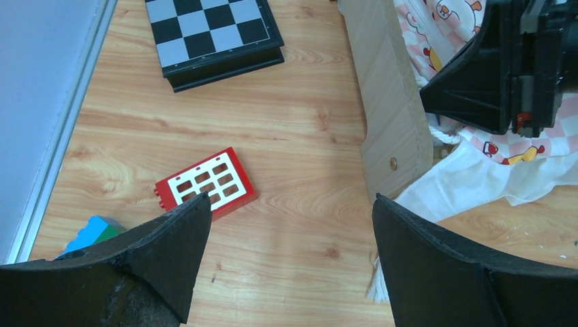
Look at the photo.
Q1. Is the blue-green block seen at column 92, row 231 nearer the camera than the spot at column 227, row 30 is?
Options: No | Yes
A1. Yes

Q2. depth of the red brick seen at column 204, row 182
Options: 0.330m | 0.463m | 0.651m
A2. 0.330m

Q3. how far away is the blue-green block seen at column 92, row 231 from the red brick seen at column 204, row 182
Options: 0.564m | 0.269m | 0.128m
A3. 0.128m

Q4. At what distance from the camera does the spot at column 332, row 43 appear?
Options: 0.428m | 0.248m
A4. 0.428m

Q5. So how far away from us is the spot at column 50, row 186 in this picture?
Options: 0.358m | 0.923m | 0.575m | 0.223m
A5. 0.358m

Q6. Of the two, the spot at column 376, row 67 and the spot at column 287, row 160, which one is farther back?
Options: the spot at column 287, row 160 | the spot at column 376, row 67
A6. the spot at column 287, row 160

